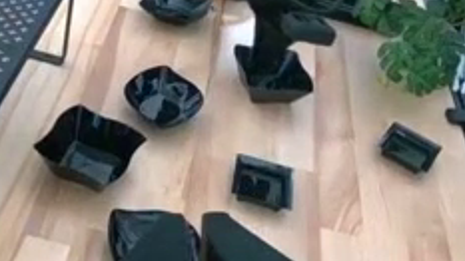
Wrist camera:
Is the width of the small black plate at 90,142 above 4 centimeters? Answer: yes
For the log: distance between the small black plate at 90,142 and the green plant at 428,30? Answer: approximately 46.5 centimeters
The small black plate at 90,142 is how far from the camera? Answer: approximately 64.0 centimeters
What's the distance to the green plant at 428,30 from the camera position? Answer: approximately 80.9 centimeters
